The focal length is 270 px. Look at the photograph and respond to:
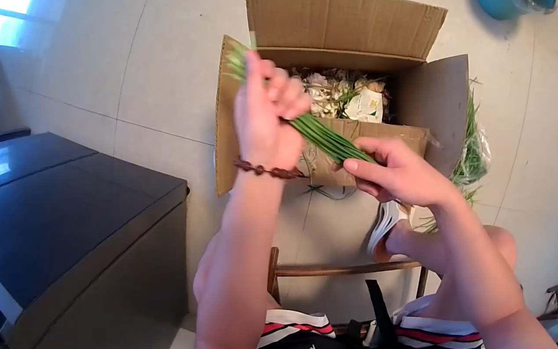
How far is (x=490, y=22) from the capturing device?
0.650 metres

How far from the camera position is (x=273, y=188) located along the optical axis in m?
0.297

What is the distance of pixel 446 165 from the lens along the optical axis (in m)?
0.417

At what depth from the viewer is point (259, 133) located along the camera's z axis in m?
0.275

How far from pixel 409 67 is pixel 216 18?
639 millimetres

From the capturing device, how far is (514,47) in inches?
26.12

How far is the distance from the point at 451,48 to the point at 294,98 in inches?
31.67

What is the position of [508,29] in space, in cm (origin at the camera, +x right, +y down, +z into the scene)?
(87.8, -57.3, 64.9)

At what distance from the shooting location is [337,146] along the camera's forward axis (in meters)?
0.303

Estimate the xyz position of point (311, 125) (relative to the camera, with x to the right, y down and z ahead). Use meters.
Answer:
(0.035, -0.054, 0.294)

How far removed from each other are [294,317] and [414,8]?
1.916 ft

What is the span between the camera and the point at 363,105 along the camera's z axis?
1.978ft

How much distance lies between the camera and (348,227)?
902 millimetres

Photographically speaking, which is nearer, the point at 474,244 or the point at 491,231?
the point at 474,244

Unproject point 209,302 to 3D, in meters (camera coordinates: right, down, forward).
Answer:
(-0.088, 0.150, 0.285)

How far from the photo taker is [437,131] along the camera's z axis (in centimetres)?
44.5

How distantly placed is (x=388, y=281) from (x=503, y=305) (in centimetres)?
84.2

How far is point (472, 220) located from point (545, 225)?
1.216 m

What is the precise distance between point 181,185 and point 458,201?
2.585 feet
